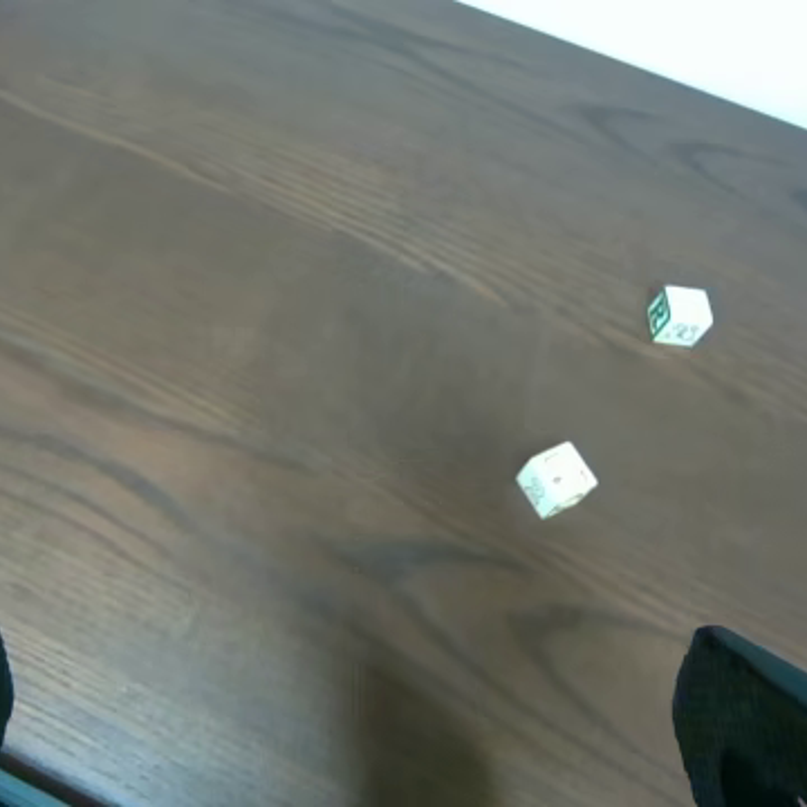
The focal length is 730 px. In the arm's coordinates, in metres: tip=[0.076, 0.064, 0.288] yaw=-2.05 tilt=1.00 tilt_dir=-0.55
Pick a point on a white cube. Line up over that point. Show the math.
White cube: pixel (559, 480)
Going straight down, the gripper lands at: (256, 789)
Offset right in the image ~ 0.165 m
Offset up in the image ~ 0.161 m
Image right, in the arm's axes = (cos(yaw), sin(yaw)) = (cos(-2.05), sin(-2.05)) = (-0.461, -0.887)
Image up, in the arm's axes = (-sin(yaw), cos(yaw)) = (0.887, -0.461)
Move = offset right * image right + offset up * image up = 0.165 * (-0.461, -0.887) + 0.161 * (0.887, -0.461) = (0.067, -0.221) m
Goal = tip + move = (0.076, 0.064) + (0.067, -0.221) = (0.143, -0.157) m
Distance to move = sqrt(0.067**2 + (-0.221)**2) = 0.231 m
Lined up before moving (within 0.02 m)? 0.231 >= 0.02, so no
